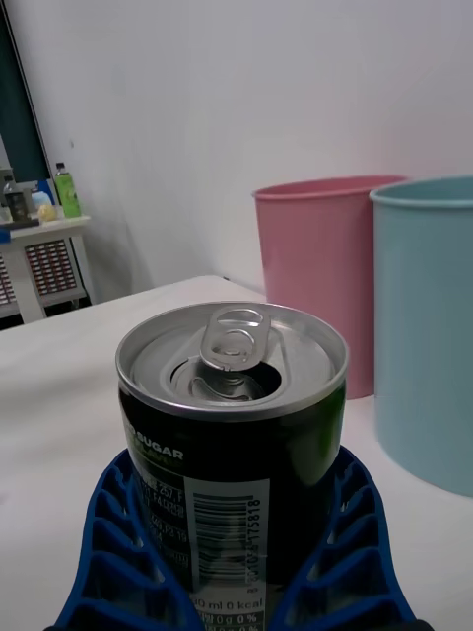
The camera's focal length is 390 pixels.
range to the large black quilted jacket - No large black quilted jacket in view
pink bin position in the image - (320, 276)
